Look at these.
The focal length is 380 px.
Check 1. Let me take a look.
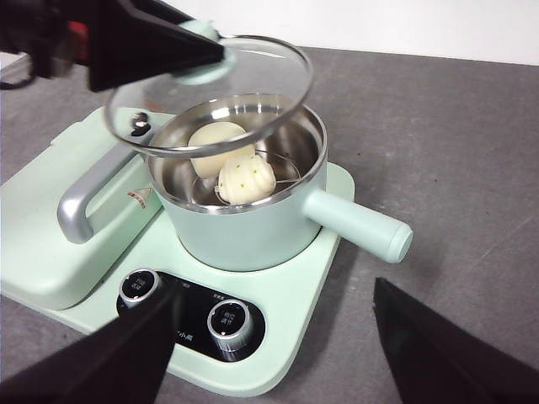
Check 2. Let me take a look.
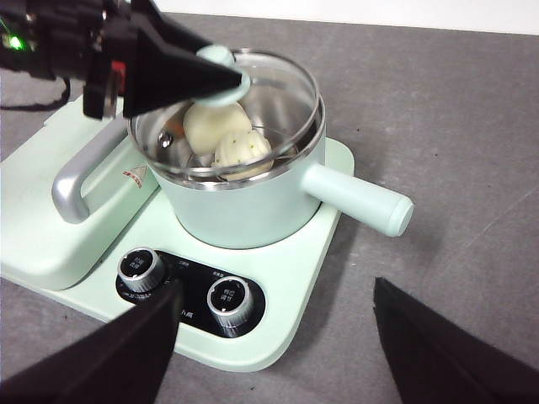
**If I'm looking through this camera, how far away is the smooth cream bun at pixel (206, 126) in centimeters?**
Roughly 35.1 centimetres.

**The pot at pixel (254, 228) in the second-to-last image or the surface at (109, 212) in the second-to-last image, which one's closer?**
It looks like the pot at pixel (254, 228) in the second-to-last image is nearer.

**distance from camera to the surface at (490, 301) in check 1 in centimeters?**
That's 35.7 centimetres.

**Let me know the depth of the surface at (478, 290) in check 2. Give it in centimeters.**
Estimated at 34.7 centimetres.

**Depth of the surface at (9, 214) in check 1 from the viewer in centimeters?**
It's 37.1 centimetres away.

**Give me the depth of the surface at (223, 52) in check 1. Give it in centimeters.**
I'd say 28.3 centimetres.

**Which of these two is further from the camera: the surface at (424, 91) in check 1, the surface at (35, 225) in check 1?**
The surface at (424, 91) in check 1 is further away.

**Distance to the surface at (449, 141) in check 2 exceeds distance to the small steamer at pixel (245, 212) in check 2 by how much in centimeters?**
The surface at (449, 141) in check 2 sits 17.8 centimetres further back.

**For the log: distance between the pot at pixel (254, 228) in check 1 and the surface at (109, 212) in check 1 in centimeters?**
My estimate is 15.0 centimetres.

